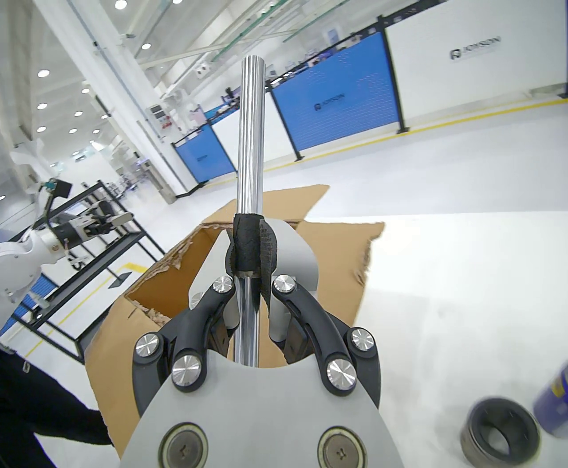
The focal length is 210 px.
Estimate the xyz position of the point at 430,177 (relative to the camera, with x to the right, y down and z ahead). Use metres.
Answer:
(1.242, -0.423, 1.609)

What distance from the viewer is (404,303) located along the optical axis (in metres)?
0.327

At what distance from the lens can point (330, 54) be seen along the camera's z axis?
2269 millimetres

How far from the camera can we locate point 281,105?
2.925 metres

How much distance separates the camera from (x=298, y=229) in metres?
0.331

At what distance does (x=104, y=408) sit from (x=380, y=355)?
1.160ft

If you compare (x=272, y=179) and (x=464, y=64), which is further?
(x=272, y=179)

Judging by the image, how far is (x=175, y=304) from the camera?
0.474 metres

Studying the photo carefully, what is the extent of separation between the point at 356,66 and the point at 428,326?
2.846 meters

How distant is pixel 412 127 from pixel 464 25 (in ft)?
3.305

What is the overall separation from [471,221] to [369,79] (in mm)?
2620

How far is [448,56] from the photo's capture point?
5.947 feet

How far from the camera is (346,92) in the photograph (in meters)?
2.457

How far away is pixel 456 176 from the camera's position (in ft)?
4.860

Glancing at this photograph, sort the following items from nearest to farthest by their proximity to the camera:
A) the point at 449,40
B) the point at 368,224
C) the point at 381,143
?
the point at 368,224 < the point at 449,40 < the point at 381,143

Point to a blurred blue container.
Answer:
(552, 398)

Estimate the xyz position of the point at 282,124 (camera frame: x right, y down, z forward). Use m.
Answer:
(0.137, -1.567, 3.116)

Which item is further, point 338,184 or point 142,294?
point 338,184
